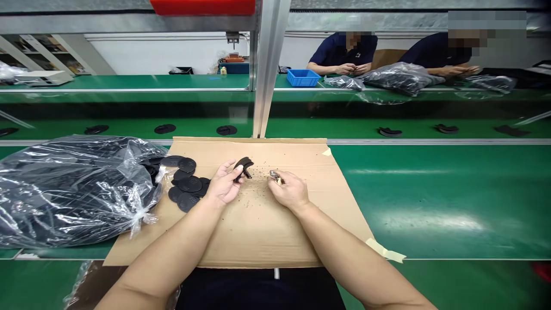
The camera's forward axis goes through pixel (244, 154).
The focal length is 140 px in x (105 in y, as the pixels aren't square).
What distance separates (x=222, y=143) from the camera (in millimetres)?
493

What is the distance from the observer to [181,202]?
1.107ft

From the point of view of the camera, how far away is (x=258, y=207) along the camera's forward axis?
34.1 cm

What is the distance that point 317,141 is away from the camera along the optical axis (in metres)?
0.483

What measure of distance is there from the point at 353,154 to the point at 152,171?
2.120 feet

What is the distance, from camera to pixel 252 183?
0.391m

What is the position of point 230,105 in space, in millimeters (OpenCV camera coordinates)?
(-158, -743, 1542)

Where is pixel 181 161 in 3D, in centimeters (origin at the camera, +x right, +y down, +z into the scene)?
(-20.4, 3.1, 43.7)

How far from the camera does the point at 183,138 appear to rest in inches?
19.62

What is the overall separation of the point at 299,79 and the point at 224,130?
0.781 meters

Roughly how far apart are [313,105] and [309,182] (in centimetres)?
156.2

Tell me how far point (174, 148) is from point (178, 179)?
0.156 meters

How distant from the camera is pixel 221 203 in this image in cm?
28.5

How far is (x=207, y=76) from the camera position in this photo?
241.9 centimetres

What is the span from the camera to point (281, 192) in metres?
0.296

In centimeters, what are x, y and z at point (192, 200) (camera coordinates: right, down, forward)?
(-13.3, 15.8, 34.5)
